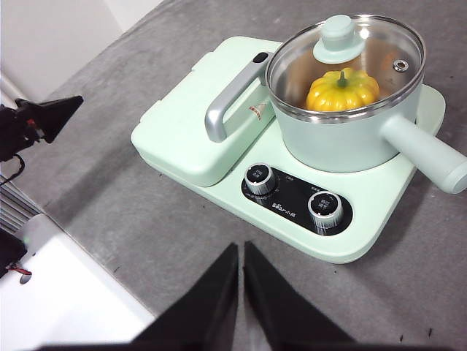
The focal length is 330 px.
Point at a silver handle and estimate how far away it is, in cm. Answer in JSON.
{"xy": [253, 71], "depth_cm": 40.8}
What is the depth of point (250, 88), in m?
0.42
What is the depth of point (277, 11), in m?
0.73
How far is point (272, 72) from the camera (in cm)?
36.9
